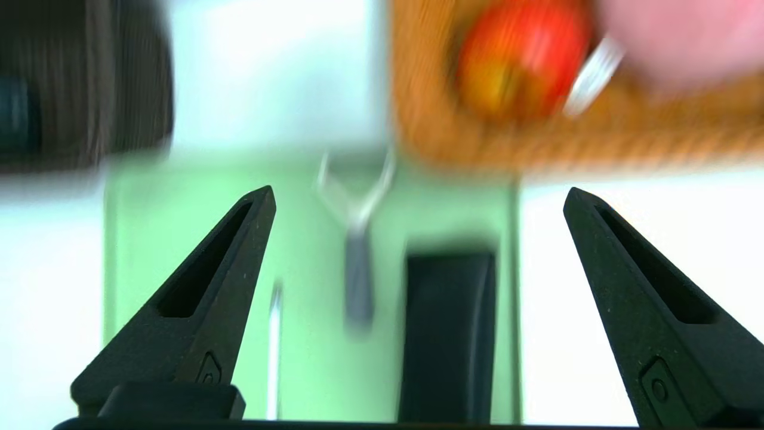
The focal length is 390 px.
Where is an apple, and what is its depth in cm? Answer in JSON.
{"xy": [523, 49], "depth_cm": 24.9}
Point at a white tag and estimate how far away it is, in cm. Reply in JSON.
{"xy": [598, 70], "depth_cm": 27.4}
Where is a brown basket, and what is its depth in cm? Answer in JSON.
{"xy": [452, 142], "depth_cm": 24.6}
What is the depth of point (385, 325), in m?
0.33
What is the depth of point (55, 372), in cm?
38.3
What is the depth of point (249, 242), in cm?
10.6
